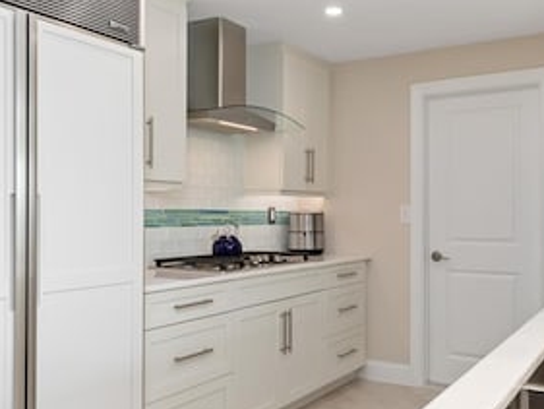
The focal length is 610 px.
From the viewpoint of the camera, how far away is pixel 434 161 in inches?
166

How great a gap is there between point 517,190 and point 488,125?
1.58ft

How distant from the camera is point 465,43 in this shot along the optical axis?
3.96m

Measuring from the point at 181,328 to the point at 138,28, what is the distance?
1.28m

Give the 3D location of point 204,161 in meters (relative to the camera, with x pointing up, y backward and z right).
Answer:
(0.26, -3.84, -0.41)

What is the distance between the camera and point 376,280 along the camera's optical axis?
4.33 metres

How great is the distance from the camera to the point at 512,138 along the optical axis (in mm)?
3906

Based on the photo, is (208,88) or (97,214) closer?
(97,214)

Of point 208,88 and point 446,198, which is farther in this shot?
point 446,198

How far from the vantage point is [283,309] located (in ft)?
11.4

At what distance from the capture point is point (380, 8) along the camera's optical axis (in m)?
3.33

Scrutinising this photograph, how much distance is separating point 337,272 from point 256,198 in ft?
2.58

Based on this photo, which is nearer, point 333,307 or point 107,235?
point 107,235

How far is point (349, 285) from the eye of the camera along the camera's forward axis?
4137 millimetres

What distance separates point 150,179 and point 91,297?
94cm

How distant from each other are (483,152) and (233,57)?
1777 millimetres

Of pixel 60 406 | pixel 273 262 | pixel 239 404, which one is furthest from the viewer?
pixel 273 262

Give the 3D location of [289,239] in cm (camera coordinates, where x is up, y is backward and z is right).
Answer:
(-26, -453, 14)

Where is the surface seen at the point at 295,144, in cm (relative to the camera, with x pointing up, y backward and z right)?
(40, -409, 17)

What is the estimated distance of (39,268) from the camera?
6.75ft

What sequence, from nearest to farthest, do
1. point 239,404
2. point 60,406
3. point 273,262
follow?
point 60,406
point 239,404
point 273,262

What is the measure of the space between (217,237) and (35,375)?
6.49 feet

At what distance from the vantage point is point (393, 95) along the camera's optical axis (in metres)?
4.30
